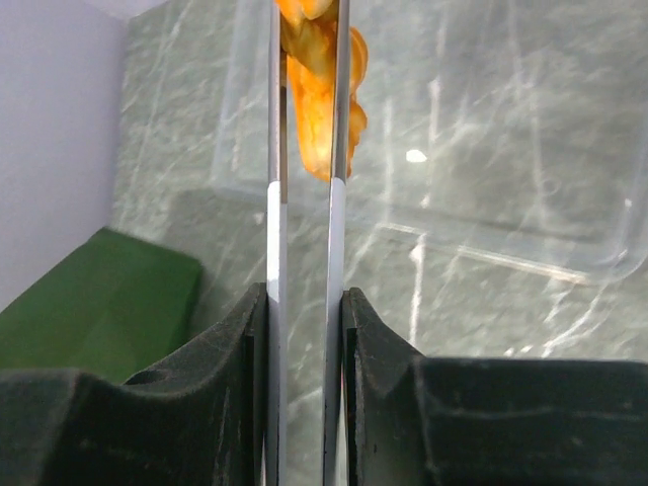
Input: What distance is the spot at 606,151 from the camera at? Answer in cm. Round it.
Output: 25 cm
Input: Of the spot at 169,206 and the spot at 248,440, which has the smaller depth?
Output: the spot at 248,440
Input: From where this photo was taken, how far away is the spot at 509,173? Answer in cm. Round it.
Output: 28 cm
Input: Tell me the distance between the camera and the spot at 210,41. Answer in cm. Round it.
Output: 50 cm
Input: Distance of the spot at 248,440 relative to the spot at 270,442? Answer in cm. Round it.
Output: 3 cm
Input: The spot at 539,349 — depth? Answer in cm. Round it.
Output: 27 cm
Input: Distance, the spot at 539,349 to the spot at 169,206? Answer in cm. Round it.
Output: 44 cm
